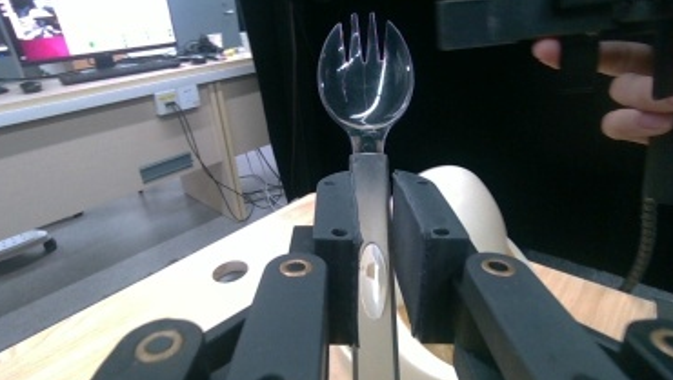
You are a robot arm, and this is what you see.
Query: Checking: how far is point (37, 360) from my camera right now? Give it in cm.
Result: About 41.7 centimeters
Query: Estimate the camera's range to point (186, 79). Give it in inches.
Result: About 57.7 inches
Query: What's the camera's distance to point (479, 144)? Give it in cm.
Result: About 109.0 centimeters
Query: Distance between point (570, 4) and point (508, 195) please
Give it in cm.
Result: About 103.0 centimeters
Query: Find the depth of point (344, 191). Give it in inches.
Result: About 3.8 inches
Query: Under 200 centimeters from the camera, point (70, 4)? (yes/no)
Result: Yes
